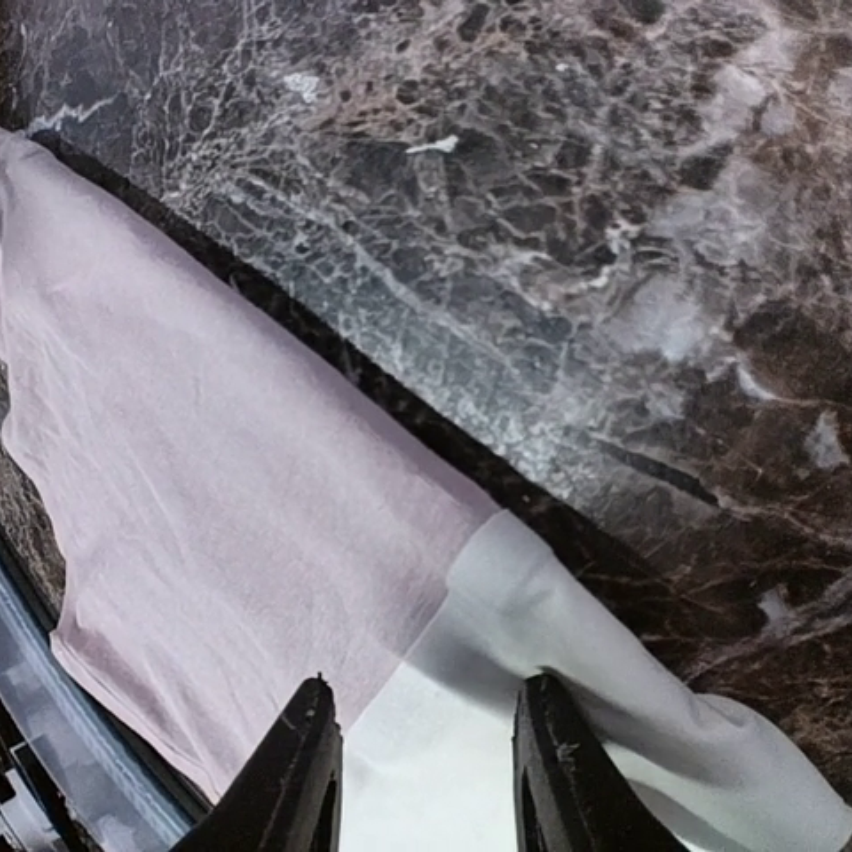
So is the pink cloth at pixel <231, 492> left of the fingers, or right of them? left
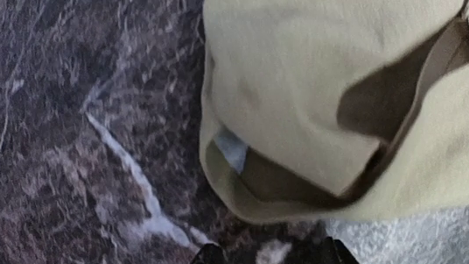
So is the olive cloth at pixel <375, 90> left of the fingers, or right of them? right
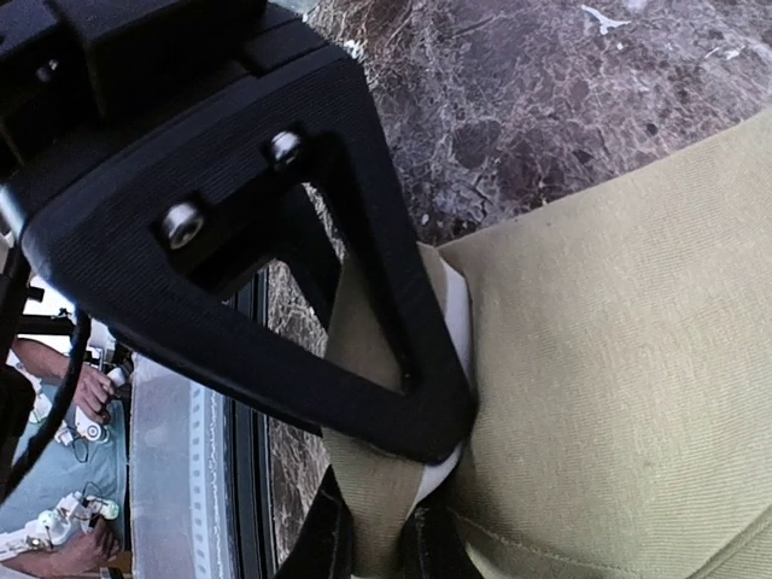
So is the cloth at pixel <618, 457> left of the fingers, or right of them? right
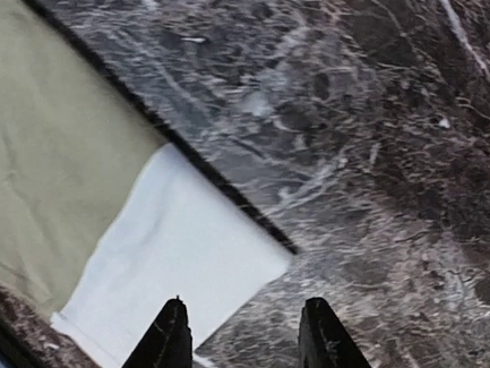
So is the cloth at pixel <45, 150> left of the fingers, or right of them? left
